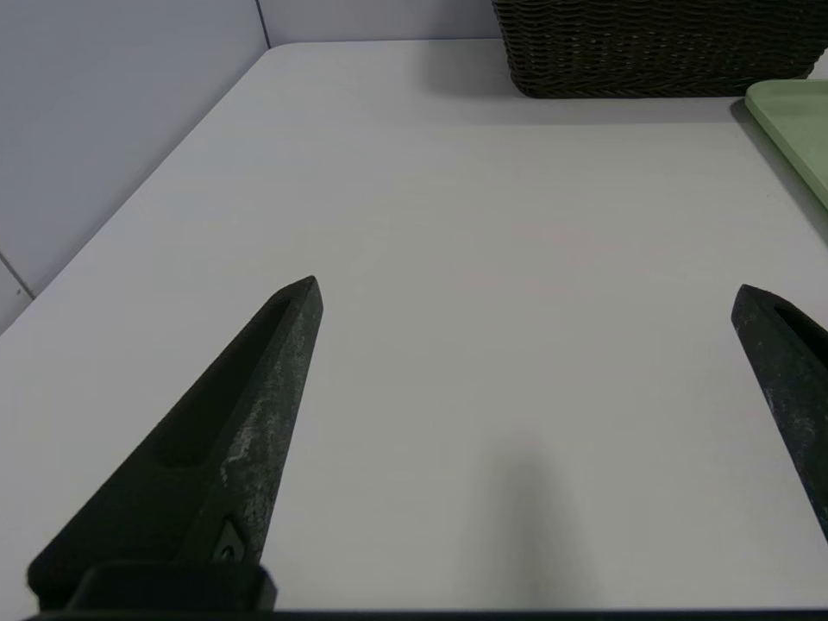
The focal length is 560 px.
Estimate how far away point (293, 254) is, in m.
0.30
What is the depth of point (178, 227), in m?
0.32
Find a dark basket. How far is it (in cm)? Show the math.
Pixel: (592, 48)
Edges: (506, 48), (825, 48)
Span in the image = 825 − 506 = 319 px
Real span ≈ 24.0 cm
Distance from the camera = focal length × real span ÷ span in the image = 560 × 24.0 ÷ 319 = 42.1 cm
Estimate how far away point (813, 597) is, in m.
0.16
